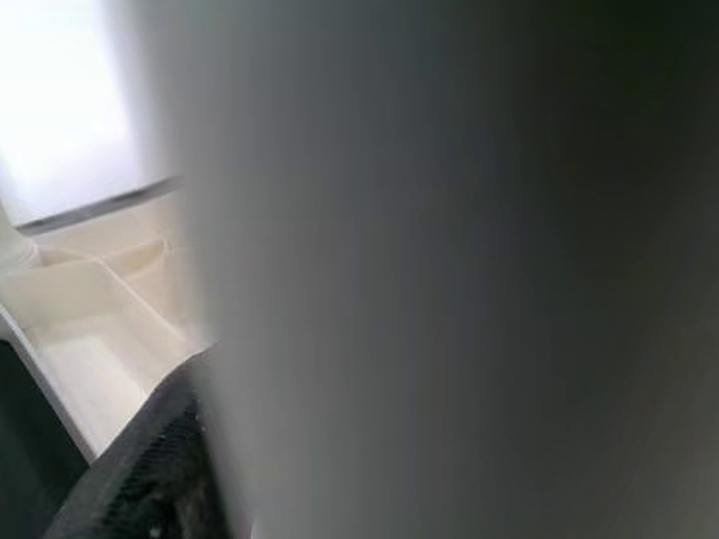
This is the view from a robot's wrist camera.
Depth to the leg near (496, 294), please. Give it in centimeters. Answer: Somewhere near 4.2 cm.
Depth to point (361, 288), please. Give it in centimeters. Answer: Somewhere near 7.0 cm.
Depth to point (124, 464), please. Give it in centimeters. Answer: Somewhere near 7.1 cm.
